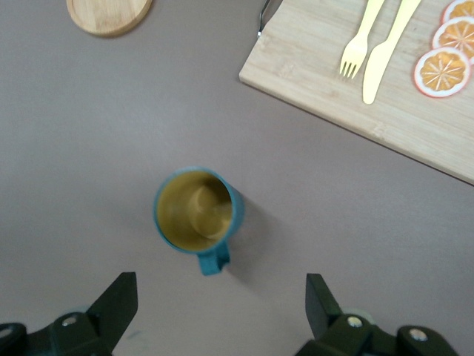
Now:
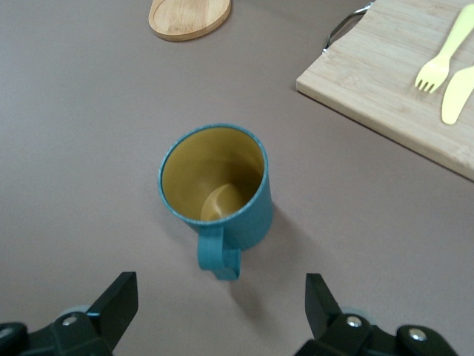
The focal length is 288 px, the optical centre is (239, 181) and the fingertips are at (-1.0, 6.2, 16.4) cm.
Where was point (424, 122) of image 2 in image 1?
[349, 104]
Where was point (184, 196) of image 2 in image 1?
[173, 219]
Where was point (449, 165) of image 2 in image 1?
[372, 138]
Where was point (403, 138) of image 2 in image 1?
[335, 120]
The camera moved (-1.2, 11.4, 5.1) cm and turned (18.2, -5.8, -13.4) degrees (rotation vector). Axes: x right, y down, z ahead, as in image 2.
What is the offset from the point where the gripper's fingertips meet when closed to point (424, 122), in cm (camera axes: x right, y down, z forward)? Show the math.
Match in image 1: (349, 104)
Lens distortion: small
Corrected for the turn = (349, 104) rotated by (-18.2, 5.8, 13.4) degrees = (386, 227)
Disparity in y = 227 - 122 = 105 px
Pixels from centre = 227 - 181 = 46 px
Depth = (focal length * move down - pixels from centre * move ahead) / disparity = (288 * 11.4 - 46 * 5.1) / 105 = (3283.2 - 234.6) / 105 = 3048.6 / 105 = 29.0 cm
Right of the camera ≈ 18.8 cm
Down from the camera ≈ -5.9 cm
From the fingertips = (right, down, depth) - fingertips = (18.8, -5.9, 29.0) - (-1.0, 6.2, 16.4) = (19.8, -12.1, 12.6) cm
Between the fingers? no
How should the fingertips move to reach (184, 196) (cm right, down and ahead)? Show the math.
Match in image 1: (173, 219)
Lens distortion: small
Corrected for the turn = (173, 219) rotated by (-18.2, 5.8, 13.4) degrees = (180, 302)
Disparity in y = 302 - 196 = 106 px
Pixels from centre = 302 - 181 = 121 px
Depth = (focal length * move down - pixels from centre * move ahead) / disparity = (288 * 11.4 - 121 * 5.1) / 106 = (3283.2 - 617.1) / 106 = 2666.1 / 106 = 25.2 cm
Right of the camera = (x - centre x) * depth / focal length = (184 - 239) * 25.2 / 288 = -4.8 cm
Down from the camera = (y - centre y) * depth / focal length = (196 - 181) * 25.2 / 288 = 1.3 cm
From the fingertips = (right, down, depth) - fingertips = (-4.8, 1.3, 25.2) - (-1.0, 6.2, 16.4) = (-3.8, -4.9, 8.8) cm
Between the fingers? no
